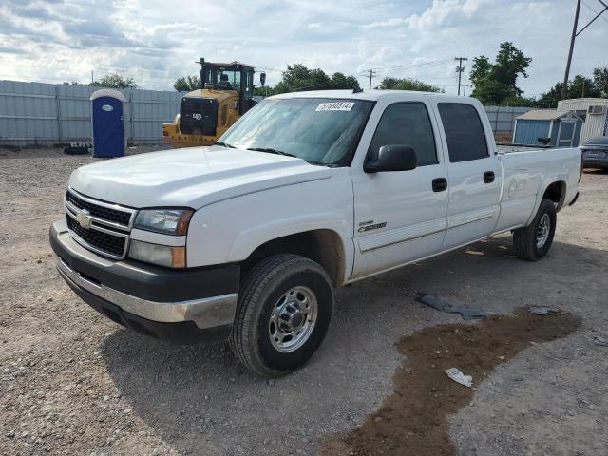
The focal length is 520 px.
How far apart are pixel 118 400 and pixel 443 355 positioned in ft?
7.70

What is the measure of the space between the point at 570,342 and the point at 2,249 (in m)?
6.03

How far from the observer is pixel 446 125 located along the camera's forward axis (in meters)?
4.84

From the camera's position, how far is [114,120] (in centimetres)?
1642

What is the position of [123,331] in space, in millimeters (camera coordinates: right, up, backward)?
(-1442, -822, -4152)

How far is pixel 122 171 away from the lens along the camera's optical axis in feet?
11.6

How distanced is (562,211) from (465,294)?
237 inches

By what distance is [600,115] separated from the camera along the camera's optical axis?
1005 inches

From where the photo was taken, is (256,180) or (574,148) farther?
(574,148)

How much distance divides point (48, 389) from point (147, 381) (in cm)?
60

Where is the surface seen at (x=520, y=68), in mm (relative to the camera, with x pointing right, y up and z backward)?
(24010, 17678, -57875)

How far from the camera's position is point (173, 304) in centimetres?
288

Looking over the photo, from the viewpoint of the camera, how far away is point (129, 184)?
10.3 ft

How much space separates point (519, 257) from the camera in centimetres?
672

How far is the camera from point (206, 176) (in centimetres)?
329

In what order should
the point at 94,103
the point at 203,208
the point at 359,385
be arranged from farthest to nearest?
the point at 94,103 > the point at 359,385 > the point at 203,208

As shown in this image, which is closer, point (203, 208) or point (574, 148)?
point (203, 208)

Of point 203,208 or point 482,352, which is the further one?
point 482,352

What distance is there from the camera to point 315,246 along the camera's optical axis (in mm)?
3957

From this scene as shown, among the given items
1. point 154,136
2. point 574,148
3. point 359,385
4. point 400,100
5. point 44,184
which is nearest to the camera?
point 359,385

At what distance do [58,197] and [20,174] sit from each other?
11.8 feet

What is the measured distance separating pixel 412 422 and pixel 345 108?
242cm

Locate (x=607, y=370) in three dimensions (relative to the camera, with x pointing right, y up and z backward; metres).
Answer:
(2.22, -1.05, -3.81)
